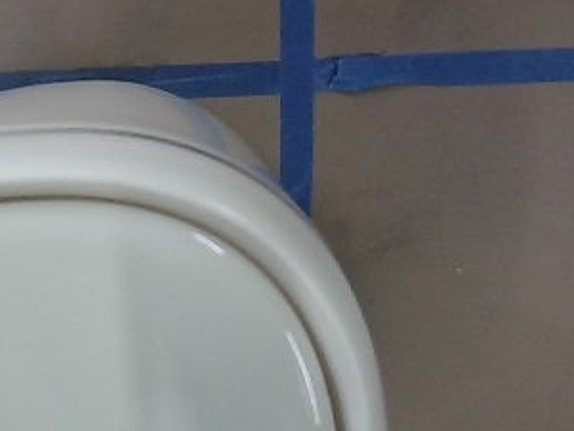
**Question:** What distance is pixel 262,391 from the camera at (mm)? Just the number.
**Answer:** 144

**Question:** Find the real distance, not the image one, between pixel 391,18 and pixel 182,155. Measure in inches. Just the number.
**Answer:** 5.5

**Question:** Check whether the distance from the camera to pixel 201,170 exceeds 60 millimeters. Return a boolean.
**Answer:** true

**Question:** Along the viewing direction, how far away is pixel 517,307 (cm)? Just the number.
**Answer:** 29.0

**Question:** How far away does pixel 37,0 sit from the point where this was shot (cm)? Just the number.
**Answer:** 24.6

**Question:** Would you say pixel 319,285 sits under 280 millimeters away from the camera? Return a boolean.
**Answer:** true

